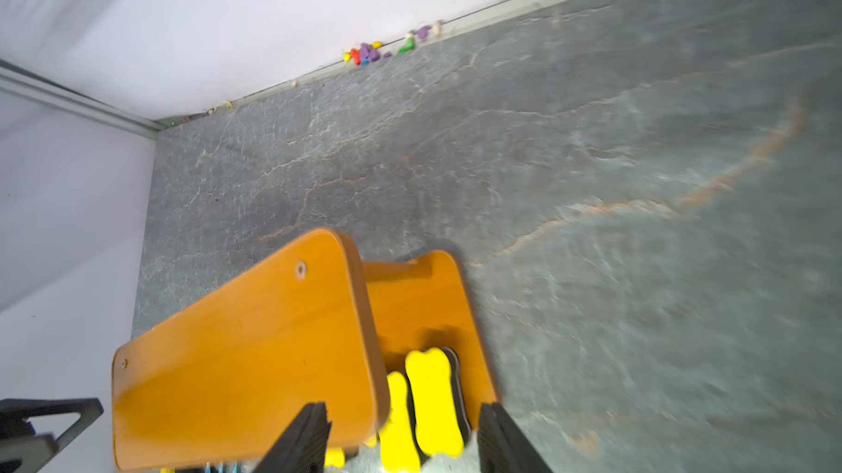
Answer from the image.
(1) Forward distance along the gripper's axis, fingertips to the yellow eraser at x=429, y=368? Use a full sentence.
Solution: The remaining forward travel before the fingers are even with the yellow eraser at x=429, y=368 is 118 mm.
(2) Find the left/right offset of the yellow eraser at x=429, y=368 relative to the tips of the gripper. Use a full sentence.
Solution: Laterally, the yellow eraser at x=429, y=368 lies away from the gripper tips by 23 mm right.
